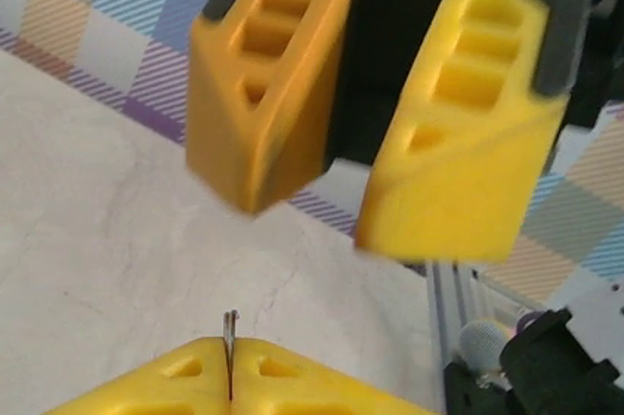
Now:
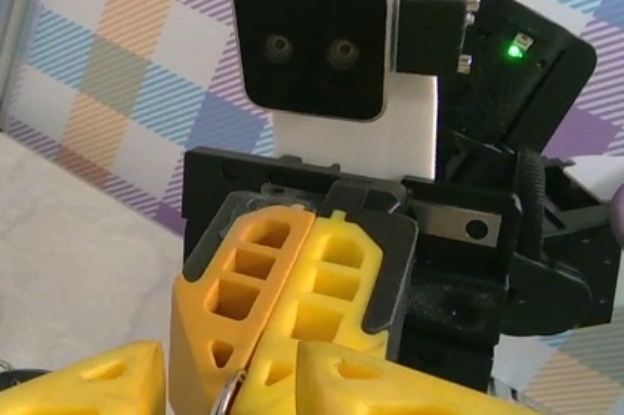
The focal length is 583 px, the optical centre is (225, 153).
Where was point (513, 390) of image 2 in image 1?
[475, 271]
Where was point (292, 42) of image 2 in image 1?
moved
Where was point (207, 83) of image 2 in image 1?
out of view
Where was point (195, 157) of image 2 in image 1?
moved
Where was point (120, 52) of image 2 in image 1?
out of view
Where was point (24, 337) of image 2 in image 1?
out of view
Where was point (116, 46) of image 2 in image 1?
out of view
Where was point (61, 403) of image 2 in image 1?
on the gripper
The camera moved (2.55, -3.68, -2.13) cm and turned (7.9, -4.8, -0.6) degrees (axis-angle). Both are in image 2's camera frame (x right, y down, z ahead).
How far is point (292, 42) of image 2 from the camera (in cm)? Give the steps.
In image 1: it moved, so can't triangulate
Estimated depth ≈ 15.6 cm
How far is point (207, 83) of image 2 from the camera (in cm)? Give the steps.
In image 1: out of view, so can't triangulate
Estimated depth ≈ 75.9 cm
